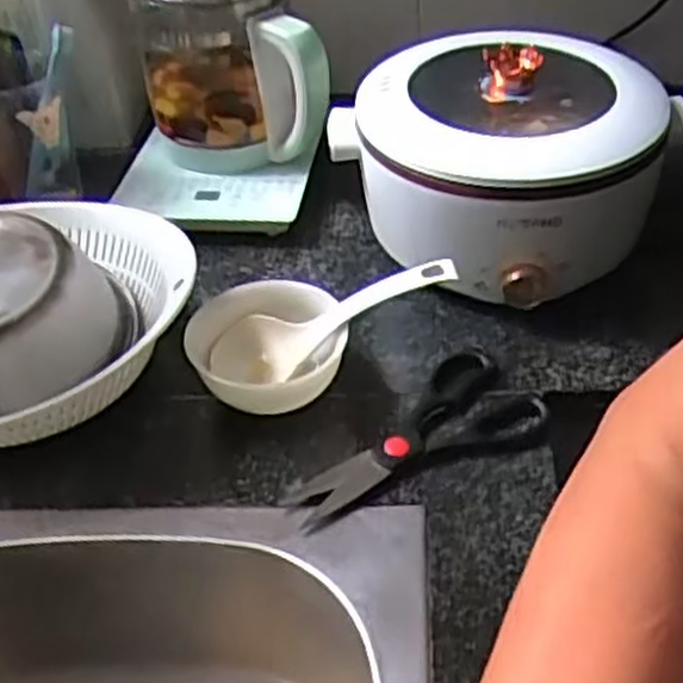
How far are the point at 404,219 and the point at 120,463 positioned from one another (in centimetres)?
28.9

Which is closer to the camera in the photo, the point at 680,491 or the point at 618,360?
the point at 680,491

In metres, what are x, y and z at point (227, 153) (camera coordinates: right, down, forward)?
(-0.114, -0.188, 0.882)

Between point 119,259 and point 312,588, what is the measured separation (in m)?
0.32

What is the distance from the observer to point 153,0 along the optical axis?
802 mm

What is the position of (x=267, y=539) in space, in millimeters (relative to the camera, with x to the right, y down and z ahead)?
(-48, 129, 594)

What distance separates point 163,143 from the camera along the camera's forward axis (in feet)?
2.94

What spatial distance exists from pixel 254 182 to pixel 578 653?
637 mm

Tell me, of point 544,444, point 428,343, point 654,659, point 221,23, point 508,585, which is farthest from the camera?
point 221,23

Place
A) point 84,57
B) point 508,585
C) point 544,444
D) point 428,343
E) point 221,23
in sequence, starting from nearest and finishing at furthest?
1. point 508,585
2. point 544,444
3. point 428,343
4. point 221,23
5. point 84,57

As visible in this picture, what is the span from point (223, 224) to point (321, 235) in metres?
0.10

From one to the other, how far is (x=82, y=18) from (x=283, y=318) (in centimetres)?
45.4

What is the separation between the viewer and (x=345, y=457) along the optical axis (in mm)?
640

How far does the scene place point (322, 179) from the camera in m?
0.88

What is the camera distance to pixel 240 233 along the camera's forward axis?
85.4 cm

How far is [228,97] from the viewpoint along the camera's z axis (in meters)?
0.89

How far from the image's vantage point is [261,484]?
2.077 ft

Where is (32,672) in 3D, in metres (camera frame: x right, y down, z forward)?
(-0.219, 0.235, 0.663)

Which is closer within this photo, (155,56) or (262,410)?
(262,410)

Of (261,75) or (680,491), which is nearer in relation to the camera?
(680,491)

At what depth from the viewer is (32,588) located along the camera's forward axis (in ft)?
2.07

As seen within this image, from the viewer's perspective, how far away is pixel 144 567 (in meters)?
0.62

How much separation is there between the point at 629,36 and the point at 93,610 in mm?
801
